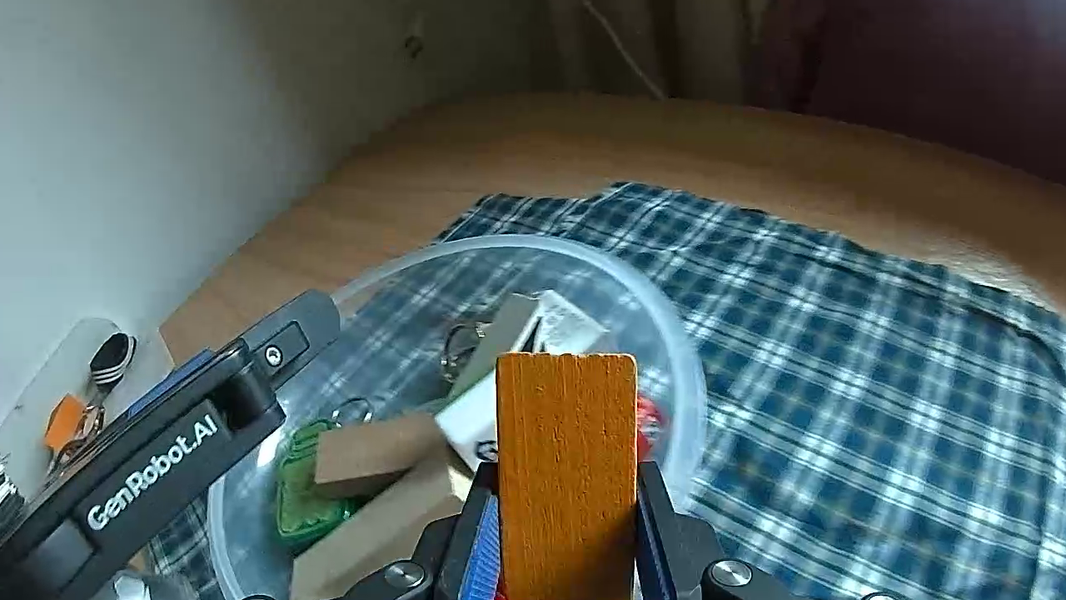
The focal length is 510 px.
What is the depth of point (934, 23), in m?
0.295
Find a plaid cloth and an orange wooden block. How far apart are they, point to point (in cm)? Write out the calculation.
Plaid cloth: pixel (914, 432), depth ≈ 17.3 cm
Orange wooden block: pixel (562, 410), depth ≈ 10.5 cm
Offset across the image ≈ 14.3 cm
Depth offset = 17.3 - 10.5 = 6.8 cm
Straight-line distance = √(offset across the image² + depth offset²) = √(14.3² + 6.8²) = 15.8 cm
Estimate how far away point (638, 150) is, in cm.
37.6
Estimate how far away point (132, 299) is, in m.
0.392
